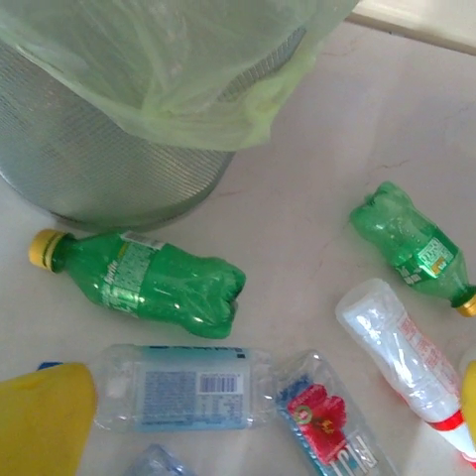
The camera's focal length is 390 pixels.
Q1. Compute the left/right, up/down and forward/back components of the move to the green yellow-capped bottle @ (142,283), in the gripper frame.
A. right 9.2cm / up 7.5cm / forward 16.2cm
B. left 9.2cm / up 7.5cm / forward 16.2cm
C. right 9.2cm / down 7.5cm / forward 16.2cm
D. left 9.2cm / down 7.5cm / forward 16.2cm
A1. D. left 9.2cm / down 7.5cm / forward 16.2cm

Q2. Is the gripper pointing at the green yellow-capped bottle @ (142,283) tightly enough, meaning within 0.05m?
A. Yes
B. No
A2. B. No

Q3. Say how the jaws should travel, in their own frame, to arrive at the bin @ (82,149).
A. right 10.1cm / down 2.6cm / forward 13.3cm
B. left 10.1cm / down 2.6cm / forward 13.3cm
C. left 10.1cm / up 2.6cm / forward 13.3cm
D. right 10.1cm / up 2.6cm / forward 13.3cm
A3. C. left 10.1cm / up 2.6cm / forward 13.3cm

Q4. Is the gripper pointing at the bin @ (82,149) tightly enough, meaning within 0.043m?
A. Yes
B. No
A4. B. No

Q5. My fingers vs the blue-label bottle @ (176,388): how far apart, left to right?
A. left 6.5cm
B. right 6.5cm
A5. A. left 6.5cm

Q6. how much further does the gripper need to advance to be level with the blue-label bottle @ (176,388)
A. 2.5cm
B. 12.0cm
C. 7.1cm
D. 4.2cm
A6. B. 12.0cm

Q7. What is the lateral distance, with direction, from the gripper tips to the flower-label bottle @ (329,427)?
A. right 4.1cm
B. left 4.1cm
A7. A. right 4.1cm

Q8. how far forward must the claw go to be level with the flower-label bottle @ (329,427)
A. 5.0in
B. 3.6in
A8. A. 5.0in

